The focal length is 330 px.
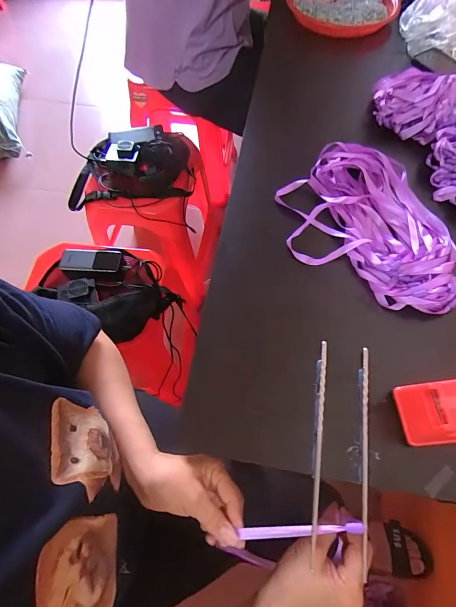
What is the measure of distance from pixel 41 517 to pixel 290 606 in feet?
0.83

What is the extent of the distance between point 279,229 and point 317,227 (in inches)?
2.17

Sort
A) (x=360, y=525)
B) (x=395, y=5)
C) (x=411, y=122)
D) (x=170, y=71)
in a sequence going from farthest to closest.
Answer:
(x=170, y=71)
(x=395, y=5)
(x=411, y=122)
(x=360, y=525)

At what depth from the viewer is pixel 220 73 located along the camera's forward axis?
964 mm

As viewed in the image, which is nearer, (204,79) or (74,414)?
(74,414)

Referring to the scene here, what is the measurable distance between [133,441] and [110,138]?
892 millimetres

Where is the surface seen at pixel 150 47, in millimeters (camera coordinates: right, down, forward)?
(-230, -762, 1001)

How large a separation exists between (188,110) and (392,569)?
4.562 feet

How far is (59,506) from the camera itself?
26.8cm

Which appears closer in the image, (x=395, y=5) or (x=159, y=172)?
(x=395, y=5)

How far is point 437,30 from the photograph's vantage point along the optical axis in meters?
0.65

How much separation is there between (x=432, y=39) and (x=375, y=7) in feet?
0.60

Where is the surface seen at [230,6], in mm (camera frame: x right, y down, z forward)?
(6, -762, 863)

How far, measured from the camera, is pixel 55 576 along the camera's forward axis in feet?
0.84

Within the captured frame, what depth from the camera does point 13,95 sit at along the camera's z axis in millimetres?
1880

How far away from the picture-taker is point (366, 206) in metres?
0.48

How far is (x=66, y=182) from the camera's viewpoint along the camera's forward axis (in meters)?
1.88

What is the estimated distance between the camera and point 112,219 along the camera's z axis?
92.4 cm

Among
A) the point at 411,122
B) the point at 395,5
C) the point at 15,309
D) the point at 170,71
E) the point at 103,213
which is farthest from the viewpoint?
the point at 170,71

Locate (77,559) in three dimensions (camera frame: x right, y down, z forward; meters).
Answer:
(-0.125, 0.212, 0.277)

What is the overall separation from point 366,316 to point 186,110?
1009mm

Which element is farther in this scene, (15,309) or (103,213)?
(103,213)

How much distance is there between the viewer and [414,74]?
56.0 centimetres
